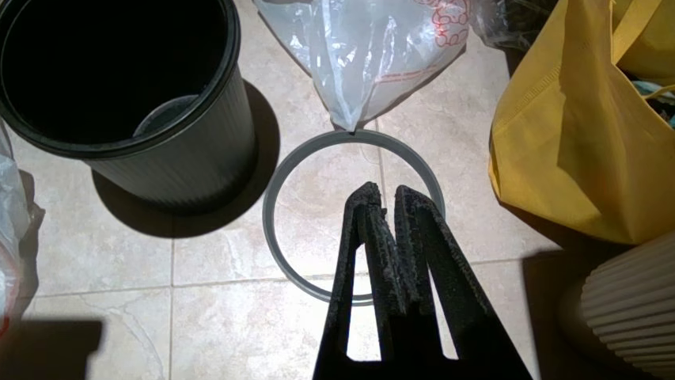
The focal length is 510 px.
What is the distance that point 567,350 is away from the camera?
0.636 meters

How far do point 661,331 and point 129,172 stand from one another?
57.3cm

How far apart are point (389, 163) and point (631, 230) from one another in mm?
325

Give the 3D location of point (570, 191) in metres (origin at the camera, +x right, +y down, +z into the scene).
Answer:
(0.274, 0.002, 0.590)

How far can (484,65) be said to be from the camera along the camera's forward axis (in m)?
0.805

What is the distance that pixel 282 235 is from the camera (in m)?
0.706

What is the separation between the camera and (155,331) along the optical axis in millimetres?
666

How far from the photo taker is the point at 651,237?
52.5 centimetres

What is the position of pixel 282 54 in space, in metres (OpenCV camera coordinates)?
(-0.086, -0.212, 0.822)

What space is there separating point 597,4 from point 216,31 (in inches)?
17.22

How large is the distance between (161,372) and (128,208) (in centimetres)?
23.4

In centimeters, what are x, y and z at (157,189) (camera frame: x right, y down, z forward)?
(-22.3, 0.0, 64.4)

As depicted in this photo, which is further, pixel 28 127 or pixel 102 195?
pixel 102 195

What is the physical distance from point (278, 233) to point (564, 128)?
1.263 ft

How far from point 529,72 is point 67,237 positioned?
650 millimetres

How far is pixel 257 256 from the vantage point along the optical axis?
696 mm

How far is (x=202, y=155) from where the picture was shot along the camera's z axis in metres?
0.616

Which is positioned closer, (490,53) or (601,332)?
(601,332)

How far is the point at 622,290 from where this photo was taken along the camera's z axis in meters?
0.496

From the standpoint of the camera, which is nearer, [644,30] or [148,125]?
[644,30]

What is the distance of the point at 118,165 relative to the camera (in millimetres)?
568
